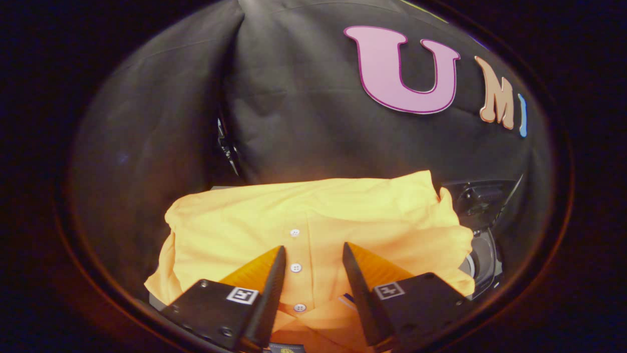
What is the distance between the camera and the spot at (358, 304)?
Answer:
6.9 centimetres, roughly.
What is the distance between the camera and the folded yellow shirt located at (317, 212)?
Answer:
18.2 centimetres, roughly.
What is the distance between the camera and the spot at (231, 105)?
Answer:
33.4 centimetres, roughly.
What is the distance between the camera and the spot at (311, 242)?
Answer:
14.5 centimetres, roughly.
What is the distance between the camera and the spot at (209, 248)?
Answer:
13.8 centimetres, roughly.
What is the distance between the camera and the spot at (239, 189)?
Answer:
23.2 centimetres, roughly.
